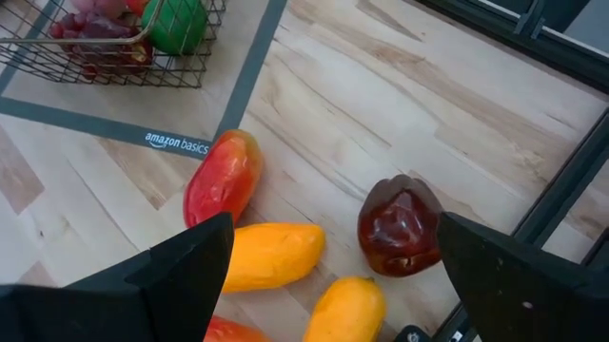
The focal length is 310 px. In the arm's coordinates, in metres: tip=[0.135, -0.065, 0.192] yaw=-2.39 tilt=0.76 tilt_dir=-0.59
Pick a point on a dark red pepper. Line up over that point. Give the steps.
Dark red pepper: pixel (401, 210)
Spot straight below the gripper: (363, 269)
Gap right in the image ≈ 0.035 m
Gap up in the image ≈ 0.039 m
Image right, in the arm's axes = (cos(yaw), sin(yaw)) = (cos(-2.39), sin(-2.39)) = (-0.731, -0.683)
Image up, in the arm's axes = (-sin(yaw), cos(yaw)) = (0.683, -0.731)
Move = gap right * image right + gap up * image up = 0.035 * (-0.731, -0.683) + 0.039 * (0.683, -0.731) = (0.001, -0.052) m
Goal = tip + move = (0.135, -0.065) + (0.001, -0.052) = (0.136, -0.117) m
Length of the move = sqrt(0.001^2 + (-0.052)^2) = 0.052 m
Lined up before moving (within 0.02 m)? 0.052 >= 0.02, so no
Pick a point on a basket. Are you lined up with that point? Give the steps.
Basket: pixel (93, 56)
Spot straight below the gripper: (363, 269)
Gap right in the image ≈ -0.317 m
Gap up in the image ≈ 0.255 m
Image right, in the arm's axes = (cos(yaw), sin(yaw)) = (cos(-2.39), sin(-2.39)) = (-0.731, -0.683)
Image up, in the arm's axes = (-sin(yaw), cos(yaw)) = (0.683, -0.731)
Move = gap right * image right + gap up * image up = -0.317 * (-0.731, -0.683) + 0.255 * (0.683, -0.731) = (0.406, 0.030) m
Goal = tip + move = (0.135, -0.065) + (0.406, 0.030) = (0.541, -0.035) m
Length of the move = sqrt(0.406^2 + 0.030^2) = 0.407 m
Lined up (within 0.02 m)? 0.407 >= 0.02, so no
